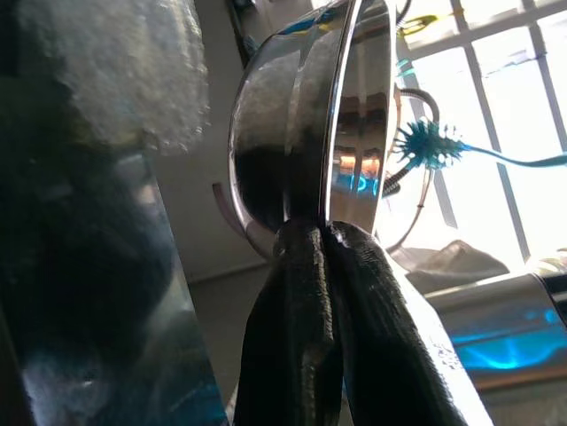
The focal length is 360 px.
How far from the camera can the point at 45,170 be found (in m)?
0.090

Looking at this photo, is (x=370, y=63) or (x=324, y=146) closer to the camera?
(x=324, y=146)

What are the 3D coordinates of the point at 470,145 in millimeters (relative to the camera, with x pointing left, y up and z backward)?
(-246, 87, -466)

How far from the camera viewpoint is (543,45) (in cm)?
57.5

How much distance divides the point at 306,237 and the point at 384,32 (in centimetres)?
13.6

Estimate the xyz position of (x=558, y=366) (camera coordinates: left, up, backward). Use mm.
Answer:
(-250, -141, -324)

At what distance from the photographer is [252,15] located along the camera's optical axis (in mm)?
584

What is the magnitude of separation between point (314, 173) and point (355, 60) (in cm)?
11.2

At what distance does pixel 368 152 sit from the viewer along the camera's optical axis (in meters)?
0.202

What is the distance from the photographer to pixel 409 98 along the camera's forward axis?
1.798ft

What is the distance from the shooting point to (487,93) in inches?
23.40

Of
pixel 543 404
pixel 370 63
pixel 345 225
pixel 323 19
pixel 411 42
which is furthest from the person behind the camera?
pixel 411 42

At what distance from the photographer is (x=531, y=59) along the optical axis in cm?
58.1

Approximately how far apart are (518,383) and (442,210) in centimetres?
32.7

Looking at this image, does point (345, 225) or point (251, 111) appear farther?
point (251, 111)

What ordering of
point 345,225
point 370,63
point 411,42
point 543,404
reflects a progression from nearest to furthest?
1. point 345,225
2. point 370,63
3. point 543,404
4. point 411,42

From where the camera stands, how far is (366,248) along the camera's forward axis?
7.4cm

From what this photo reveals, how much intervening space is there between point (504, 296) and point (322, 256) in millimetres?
353

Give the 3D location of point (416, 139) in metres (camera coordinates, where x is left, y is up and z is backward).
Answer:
(-0.156, 0.085, -0.417)

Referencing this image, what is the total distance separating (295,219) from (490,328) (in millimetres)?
331

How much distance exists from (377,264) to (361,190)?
0.135 metres

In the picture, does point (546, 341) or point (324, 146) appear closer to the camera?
point (324, 146)

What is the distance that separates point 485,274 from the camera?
1.531 feet
